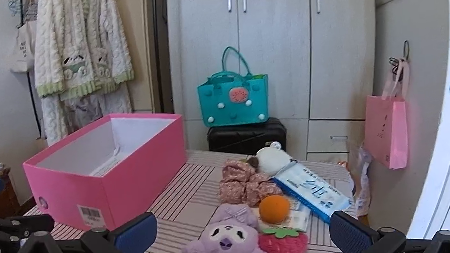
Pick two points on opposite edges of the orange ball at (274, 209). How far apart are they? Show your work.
Real span ≈ 4.6 cm
Edges: (258, 209), (290, 209)
Span in pixels = 290 - 258 = 32 px
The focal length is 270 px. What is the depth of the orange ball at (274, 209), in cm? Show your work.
Distance = focal length × real span / span in pixels = 270 × 4.6 / 32 = 38.8 cm
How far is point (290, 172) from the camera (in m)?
0.454
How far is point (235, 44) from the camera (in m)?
1.217
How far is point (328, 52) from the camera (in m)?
1.204
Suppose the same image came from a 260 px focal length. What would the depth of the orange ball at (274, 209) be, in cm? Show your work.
Distance = focal length × real span / span in pixels = 260 × 4.6 / 32 = 37.4 cm
